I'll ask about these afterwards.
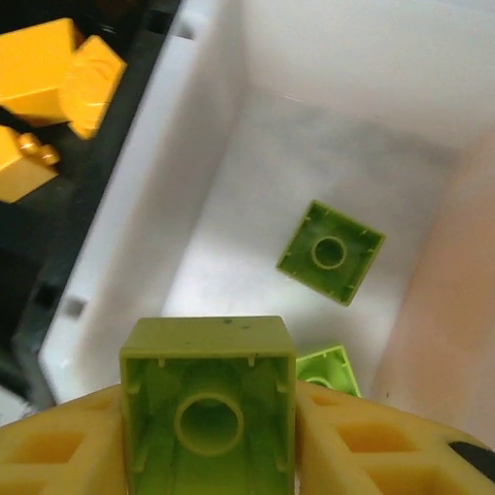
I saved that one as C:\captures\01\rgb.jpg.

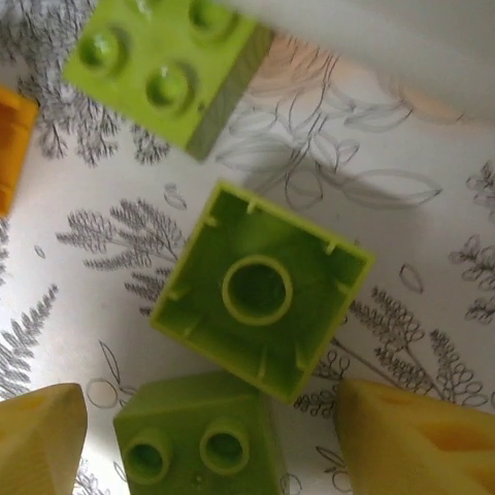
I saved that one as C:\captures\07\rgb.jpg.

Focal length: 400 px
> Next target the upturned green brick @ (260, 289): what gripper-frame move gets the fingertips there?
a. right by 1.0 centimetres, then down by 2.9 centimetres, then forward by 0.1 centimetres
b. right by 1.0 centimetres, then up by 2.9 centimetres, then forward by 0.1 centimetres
b
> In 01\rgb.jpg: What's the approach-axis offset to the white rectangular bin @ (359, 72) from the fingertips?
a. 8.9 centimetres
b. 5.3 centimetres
a
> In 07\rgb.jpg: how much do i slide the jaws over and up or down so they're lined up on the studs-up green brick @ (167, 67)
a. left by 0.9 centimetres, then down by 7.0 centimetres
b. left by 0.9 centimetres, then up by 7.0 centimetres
b
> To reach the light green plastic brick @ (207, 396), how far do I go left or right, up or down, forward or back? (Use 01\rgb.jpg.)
left by 0.1 centimetres, then up by 1.6 centimetres, then back by 1.4 centimetres
